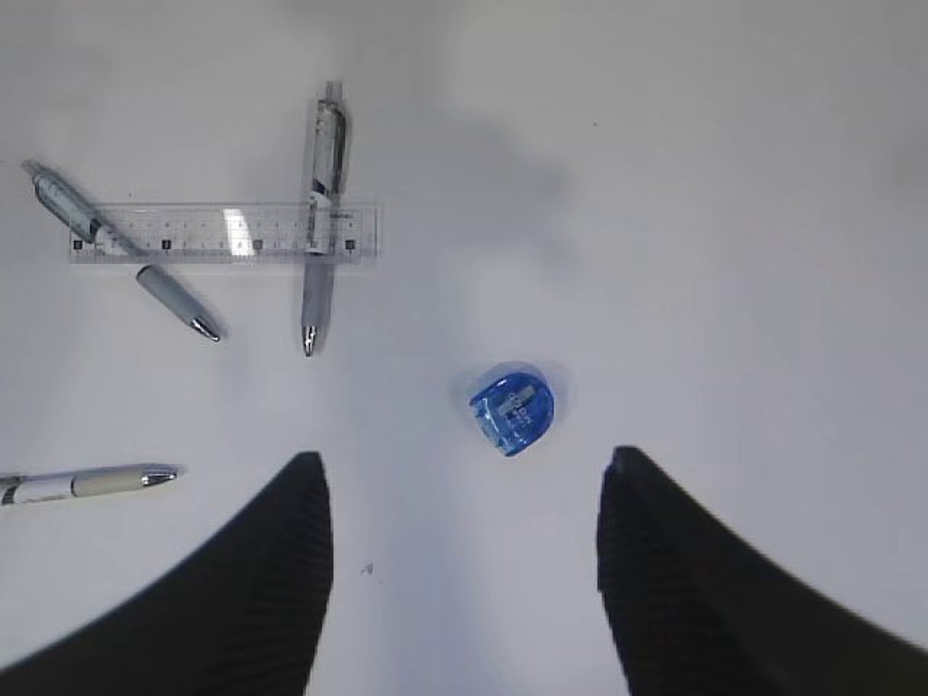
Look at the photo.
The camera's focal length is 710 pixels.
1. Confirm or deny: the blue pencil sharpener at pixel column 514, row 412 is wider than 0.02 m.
yes
